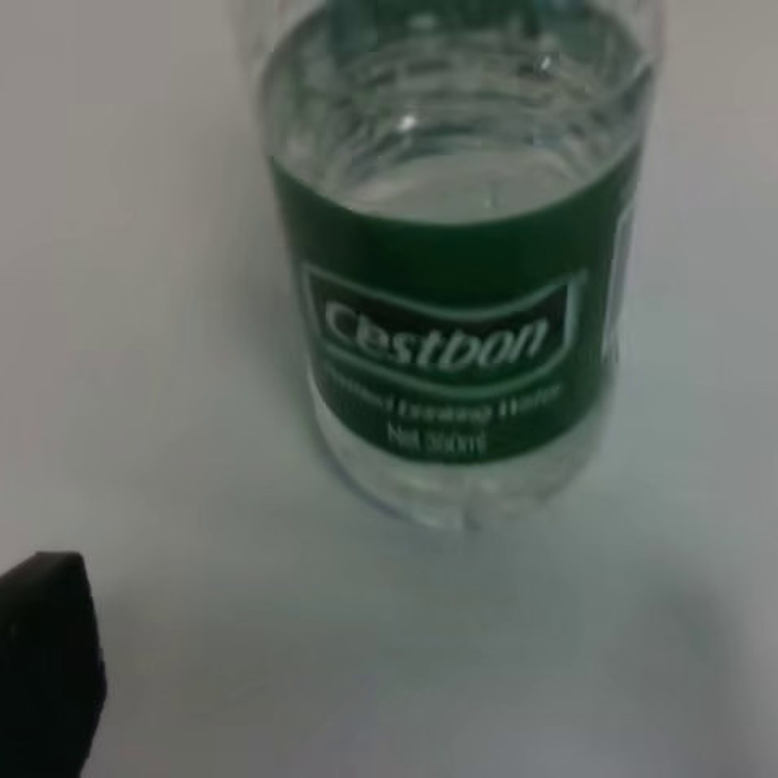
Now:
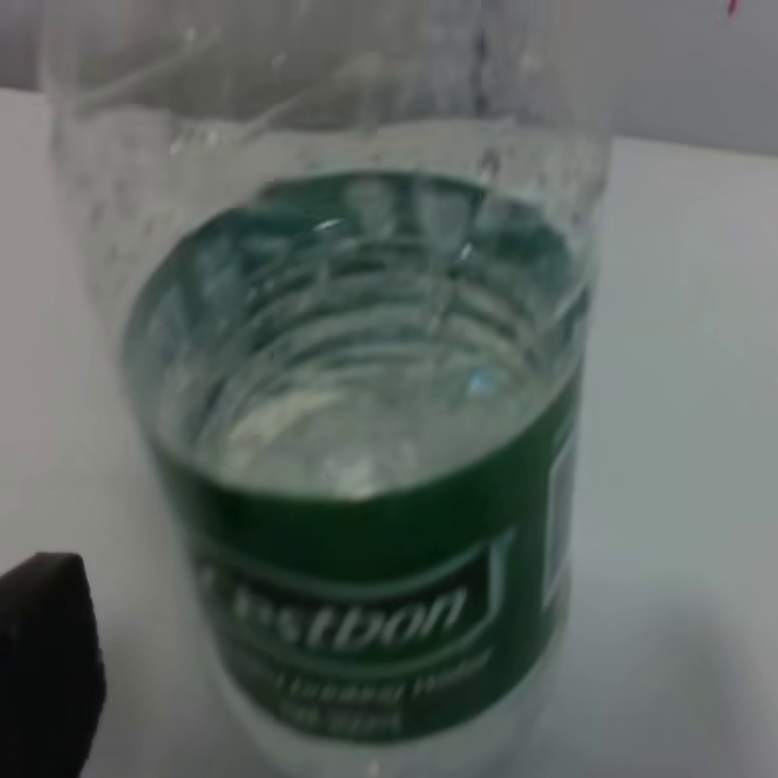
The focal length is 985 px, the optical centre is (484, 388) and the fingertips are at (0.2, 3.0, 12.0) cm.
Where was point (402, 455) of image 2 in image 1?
[498, 197]
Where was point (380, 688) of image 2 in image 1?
[470, 409]
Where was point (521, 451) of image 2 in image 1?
[596, 201]
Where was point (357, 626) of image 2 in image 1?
[458, 348]
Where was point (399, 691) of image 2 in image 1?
[487, 412]
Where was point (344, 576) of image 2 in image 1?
[451, 301]
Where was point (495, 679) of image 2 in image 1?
[562, 413]
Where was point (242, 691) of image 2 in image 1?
[350, 423]
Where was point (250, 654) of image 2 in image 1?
[363, 383]
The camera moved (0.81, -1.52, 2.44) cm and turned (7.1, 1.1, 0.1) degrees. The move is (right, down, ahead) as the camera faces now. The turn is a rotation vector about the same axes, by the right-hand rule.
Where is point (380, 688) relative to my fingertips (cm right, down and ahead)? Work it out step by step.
Match in image 1: (470, 409)
Lens distortion: small
With the camera's turn undone = (470, 409) rotated by (-7.1, -1.1, -0.1) degrees = (451, 532)
Disparity in y = 532 − 688 = -156 px
Pixels from centre = 532 − 388 = 144 px
Depth = (focal length × move down − pixels from centre × move ahead) ÷ disparity = (985 × (-1.52) − 144 × 2.44) ÷ (-156) = (-1497.2 − 351.36) ÷ (-156) = -1848.56 ÷ (-156) = 11.8 cm
Right of the camera = (x − centre x) × depth ÷ focal length = (380 − 484) × 11.8 ÷ 985 = -1.2 cm
Down from the camera = (y − centre y) × depth ÷ focal length = (688 − 388) × 11.8 ÷ 985 = 3.6 cm
Offset = (right, down, depth) − fingertips = (-1.2, 3.6, 11.8) − (0.2, 3.0, 12.0) = (-1.4, 0.6, -0.2) cm
Would closing now pinch that exact spot? yes
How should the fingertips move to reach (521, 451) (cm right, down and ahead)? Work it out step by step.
Match in image 1: (596, 201)
Lens distortion: small
With the camera's turn undone = (596, 201) rotated by (-7.1, -1.1, -0.1) degrees = (575, 325)
Disparity in y = 325 − 451 = -126 px
Pixels from centre = 325 − 388 = -63 px
Depth = (focal length × move down − pixels from centre × move ahead) ÷ disparity = (985 × (-1.52) − (-63) × 2.44) ÷ (-126) = (-1497.2 − (-153.72)) ÷ (-126) = -1343.48 ÷ (-126) = 10.7 cm
Right of the camera = (x − centre x) × depth ÷ focal length = (521 − 484) × 10.7 ÷ 985 = 0.4 cm
Down from the camera = (y − centre y) × depth ÷ focal length = (451 − 388) × 10.7 ÷ 985 = 0.7 cm
Offset = (right, down, depth) − fingertips = (0.4, 0.7, 10.7) − (0.2, 3.0, 12.0) = (0.2, -2.3, -1.3) cm
Would closing now pinch that exact spot? no
